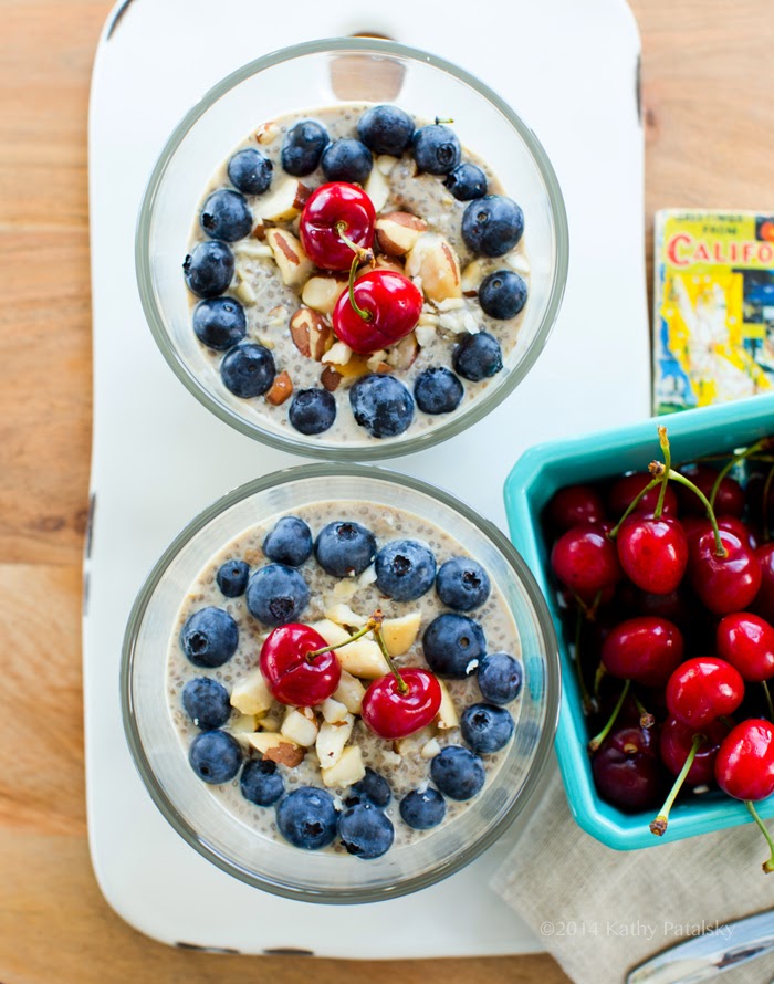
camera range to the pair of cherries at (x=321, y=678) (millimeters) = 405
measured distance the pair of cherries at (x=321, y=678) to the blueberry at (x=382, y=405) (millimeters) = 78
depth reading for the blueberry at (x=382, y=405) (millimeters) = 422
depth to the clear glass bowl of pudding at (x=334, y=606) (millimeters) = 426
the glass bowl at (x=201, y=799) depth estimate (millimeters) = 439
